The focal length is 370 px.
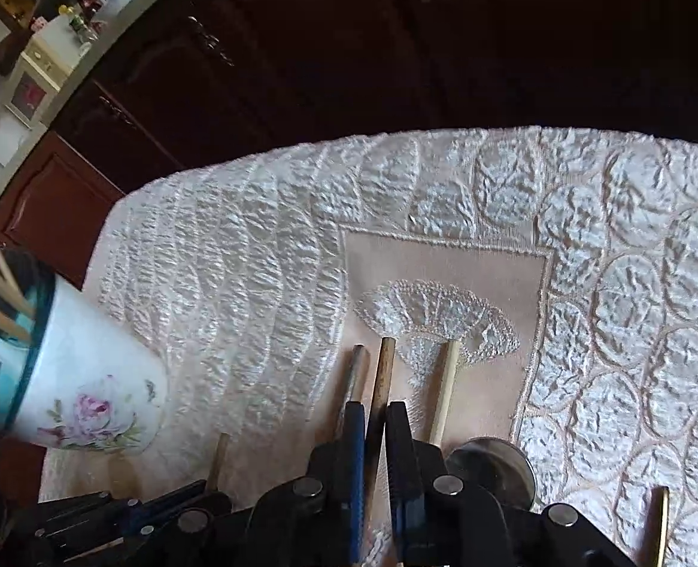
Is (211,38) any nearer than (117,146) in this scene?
Yes

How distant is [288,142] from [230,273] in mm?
657

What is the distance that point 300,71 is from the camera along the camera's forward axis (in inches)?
24.41

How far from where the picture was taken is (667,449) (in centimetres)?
9.2

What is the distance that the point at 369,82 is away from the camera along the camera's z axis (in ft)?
2.011

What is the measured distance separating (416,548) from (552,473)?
0.086 m

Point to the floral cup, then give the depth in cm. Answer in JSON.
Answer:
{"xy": [88, 387], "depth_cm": 17.5}

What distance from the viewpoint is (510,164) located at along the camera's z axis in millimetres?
137

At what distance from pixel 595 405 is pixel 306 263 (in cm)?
15.9

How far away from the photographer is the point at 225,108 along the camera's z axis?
743 millimetres

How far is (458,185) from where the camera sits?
15.0 centimetres

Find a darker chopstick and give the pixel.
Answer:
(384,369)

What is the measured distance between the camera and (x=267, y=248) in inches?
8.61

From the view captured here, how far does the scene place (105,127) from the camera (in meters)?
0.840

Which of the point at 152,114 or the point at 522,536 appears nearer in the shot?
the point at 522,536

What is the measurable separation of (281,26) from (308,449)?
66.1 centimetres

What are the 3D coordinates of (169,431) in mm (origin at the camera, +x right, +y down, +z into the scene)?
(-127, 99, 220)

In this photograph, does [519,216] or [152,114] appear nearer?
[519,216]

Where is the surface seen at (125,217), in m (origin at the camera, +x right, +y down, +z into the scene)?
(-0.228, -0.073, 0.324)
